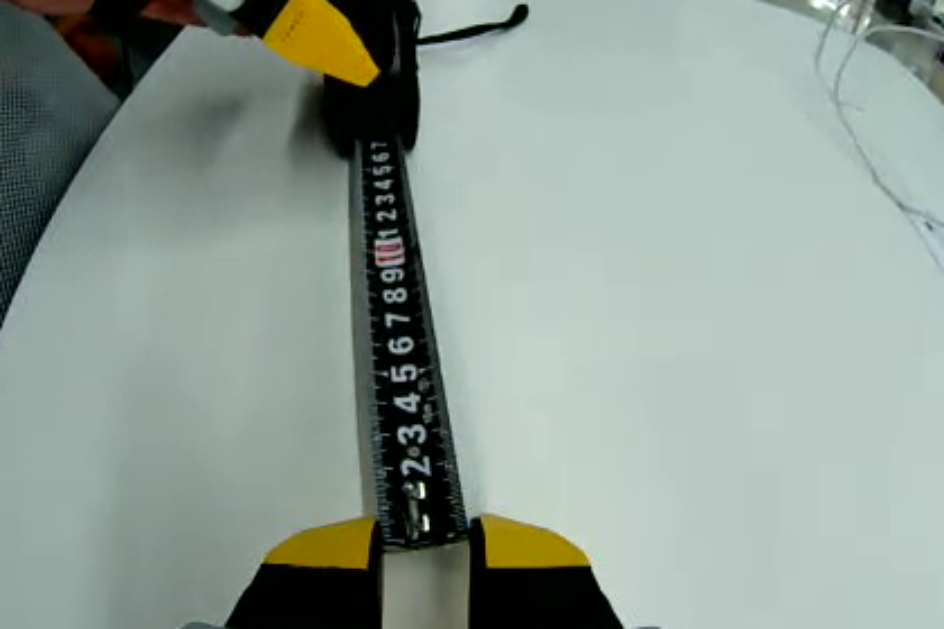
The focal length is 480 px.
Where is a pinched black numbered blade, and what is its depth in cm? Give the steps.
Position in the image: (401, 371)
Endpoints: (358, 350), (435, 337)
Apparent span = √((435 - 358)² + (350 - 337)²) = 78 px
Real span ≈ 2.3 cm
Depth = focal length · real span / apparent span = 480 · 2.3 / 78 = 14.2 cm
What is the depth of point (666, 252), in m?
0.192
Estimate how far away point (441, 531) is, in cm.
10.7
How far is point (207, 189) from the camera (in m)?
0.224
